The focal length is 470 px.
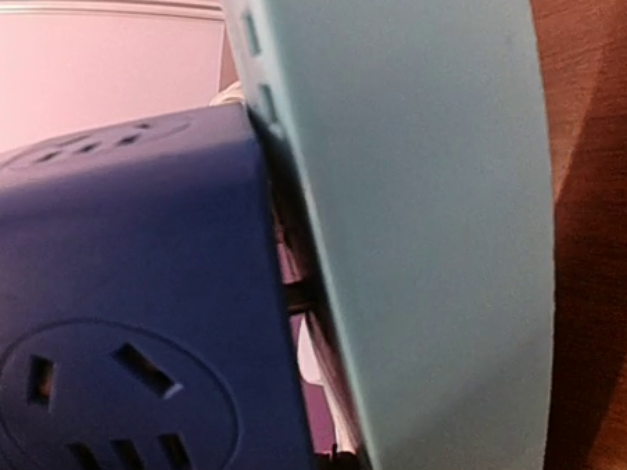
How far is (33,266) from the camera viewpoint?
0.148 ft

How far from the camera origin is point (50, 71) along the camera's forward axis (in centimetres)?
65.2

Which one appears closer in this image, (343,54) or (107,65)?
(343,54)

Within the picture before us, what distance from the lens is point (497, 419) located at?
0.214 feet

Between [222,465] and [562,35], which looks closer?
[222,465]

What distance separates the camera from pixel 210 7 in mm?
726

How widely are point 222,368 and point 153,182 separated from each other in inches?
0.90

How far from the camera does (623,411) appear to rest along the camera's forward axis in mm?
74

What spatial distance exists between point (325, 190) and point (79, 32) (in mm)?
798

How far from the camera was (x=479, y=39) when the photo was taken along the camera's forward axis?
46 mm

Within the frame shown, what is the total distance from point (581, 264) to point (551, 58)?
0.154 feet

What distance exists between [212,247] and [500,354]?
0.136ft

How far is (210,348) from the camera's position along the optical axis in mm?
52

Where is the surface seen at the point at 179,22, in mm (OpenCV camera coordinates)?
(-228, -357, 720)

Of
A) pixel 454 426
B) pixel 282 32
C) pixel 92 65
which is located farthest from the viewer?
pixel 92 65

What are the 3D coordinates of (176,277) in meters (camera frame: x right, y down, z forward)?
(-0.015, 0.005, 0.049)

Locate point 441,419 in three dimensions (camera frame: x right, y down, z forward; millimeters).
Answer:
(18, 27, 63)

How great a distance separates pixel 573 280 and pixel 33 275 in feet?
0.318

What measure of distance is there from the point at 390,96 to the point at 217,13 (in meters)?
0.799

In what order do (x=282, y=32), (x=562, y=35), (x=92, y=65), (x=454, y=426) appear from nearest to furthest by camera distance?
(x=282, y=32)
(x=454, y=426)
(x=562, y=35)
(x=92, y=65)

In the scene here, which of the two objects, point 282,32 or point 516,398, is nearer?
point 282,32

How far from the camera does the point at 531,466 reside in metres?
0.072

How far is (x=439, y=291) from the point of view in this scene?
0.055 meters
